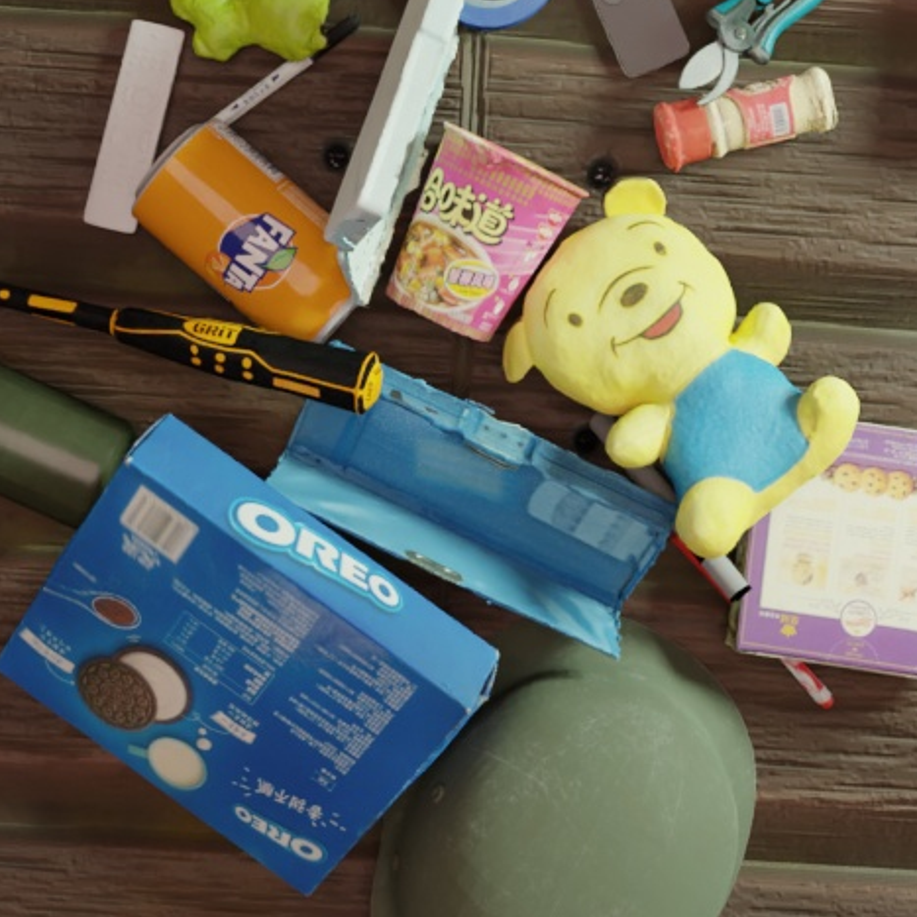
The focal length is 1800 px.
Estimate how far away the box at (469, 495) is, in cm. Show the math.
Edge pixels: (298, 417), (643, 578)
True span across the view ~ 22.3 cm
Span in pixels = sqrt((643 - 298)**2 + (578 - 417)**2) = 381 px
Depth = focal length * true span / span in pixels = 1800 * 22.3 / 381 = 105.4 cm
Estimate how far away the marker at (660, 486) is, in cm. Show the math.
Edge pixels: (586, 423), (748, 589)
True span across the view ~ 14.0 cm
Span in pixels = sqrt((748 - 586)**2 + (589 - 423)**2) = 232 px
Depth = focal length * true span / span in pixels = 1800 * 14.0 / 232 = 108.6 cm
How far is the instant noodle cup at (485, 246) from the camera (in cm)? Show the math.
Edge pixels: (517, 154), (433, 323)
True span across the view ~ 11.3 cm
Span in pixels = sqrt((517 - 433)**2 + (323 - 154)**2) = 189 px
Depth = focal length * true span / span in pixels = 1800 * 11.3 / 189 = 107.6 cm
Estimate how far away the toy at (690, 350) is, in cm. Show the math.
Edge pixels: (555, 248), (798, 489)
True span across the view ~ 20.3 cm
Span in pixels = sqrt((798 - 555)**2 + (489 - 248)**2) = 342 px
Depth = focal length * true span / span in pixels = 1800 * 20.3 / 342 = 106.8 cm
